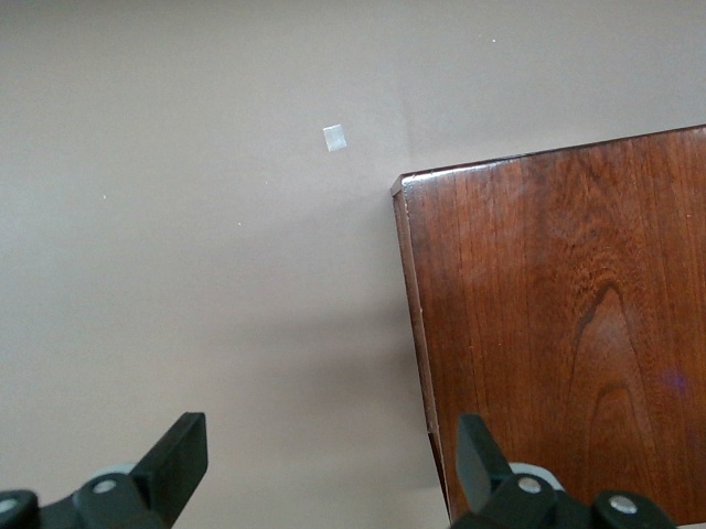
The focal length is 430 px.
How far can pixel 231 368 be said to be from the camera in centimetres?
58.6

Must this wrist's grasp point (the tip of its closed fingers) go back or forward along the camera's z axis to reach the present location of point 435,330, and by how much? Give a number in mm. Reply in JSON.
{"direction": "forward", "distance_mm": 194}

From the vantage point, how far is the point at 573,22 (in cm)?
51.9

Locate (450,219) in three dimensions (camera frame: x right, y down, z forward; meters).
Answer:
(0.076, -0.040, 0.346)

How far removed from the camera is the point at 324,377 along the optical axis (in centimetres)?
58.4

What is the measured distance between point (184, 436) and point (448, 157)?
485mm

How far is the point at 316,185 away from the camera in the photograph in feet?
1.812

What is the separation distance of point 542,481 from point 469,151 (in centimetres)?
48.8

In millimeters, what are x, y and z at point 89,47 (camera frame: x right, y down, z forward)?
(-338, -281, 537)

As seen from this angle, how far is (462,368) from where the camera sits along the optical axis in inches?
14.24

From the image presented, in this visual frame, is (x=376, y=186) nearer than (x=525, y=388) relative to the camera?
No

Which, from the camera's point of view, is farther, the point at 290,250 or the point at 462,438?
the point at 290,250

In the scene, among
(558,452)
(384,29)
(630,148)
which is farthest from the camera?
(384,29)

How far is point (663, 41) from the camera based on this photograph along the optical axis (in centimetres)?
51.9

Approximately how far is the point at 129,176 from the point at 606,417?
0.601 m

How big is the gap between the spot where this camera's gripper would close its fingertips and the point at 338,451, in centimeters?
47.4

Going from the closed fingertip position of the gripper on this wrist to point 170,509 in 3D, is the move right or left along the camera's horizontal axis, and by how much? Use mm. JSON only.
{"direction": "left", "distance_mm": 46}

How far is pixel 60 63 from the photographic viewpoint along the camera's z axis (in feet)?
1.774

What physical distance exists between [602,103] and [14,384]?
875mm

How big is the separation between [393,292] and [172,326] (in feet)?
0.996

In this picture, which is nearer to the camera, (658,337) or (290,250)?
(658,337)

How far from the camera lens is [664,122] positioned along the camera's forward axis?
531mm

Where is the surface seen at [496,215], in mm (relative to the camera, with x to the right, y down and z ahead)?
(114, -44, 345)

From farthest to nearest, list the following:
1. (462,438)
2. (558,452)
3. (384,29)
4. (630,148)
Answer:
(384,29), (558,452), (630,148), (462,438)

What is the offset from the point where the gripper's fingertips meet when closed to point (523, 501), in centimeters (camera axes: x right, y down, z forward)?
(5.0, -0.7, -6.5)

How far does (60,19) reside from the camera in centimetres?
53.4

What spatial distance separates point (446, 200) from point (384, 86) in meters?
0.260
